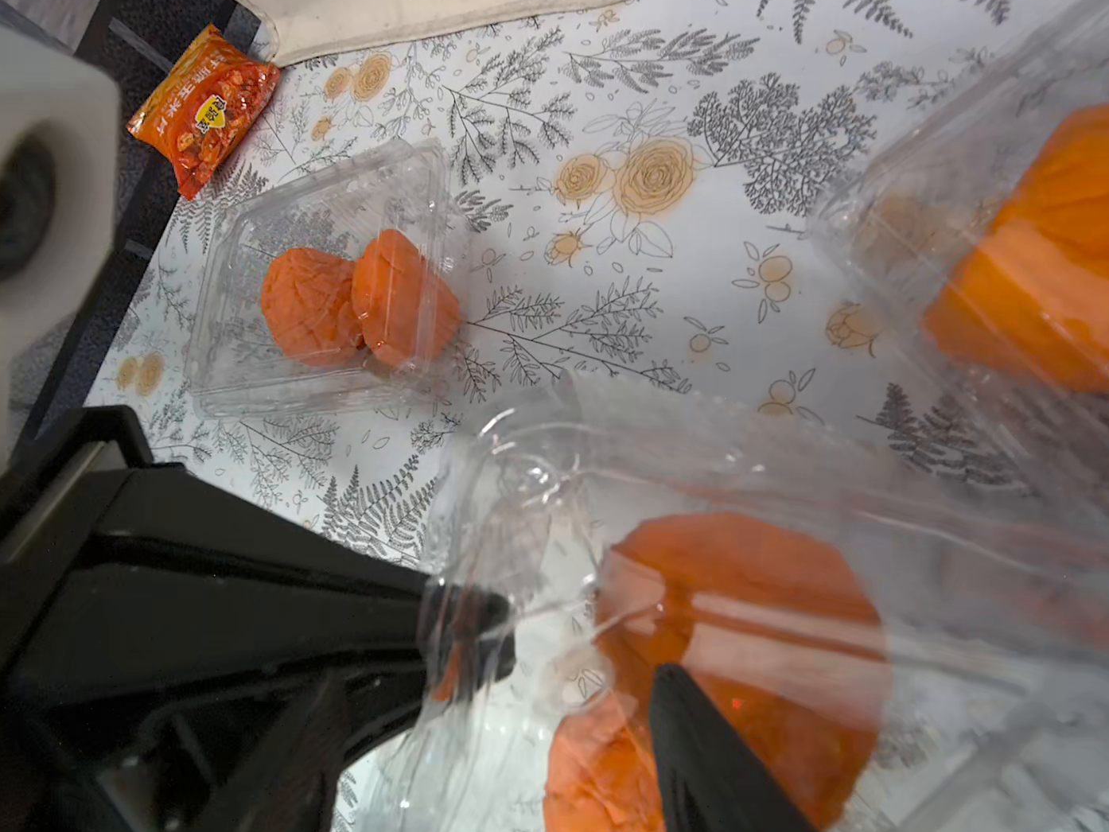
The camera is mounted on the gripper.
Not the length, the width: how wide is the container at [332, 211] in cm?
15.3 centimetres.
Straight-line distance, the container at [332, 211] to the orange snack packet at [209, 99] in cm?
19.6 centimetres.
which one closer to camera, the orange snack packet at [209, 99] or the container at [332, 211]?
The container.
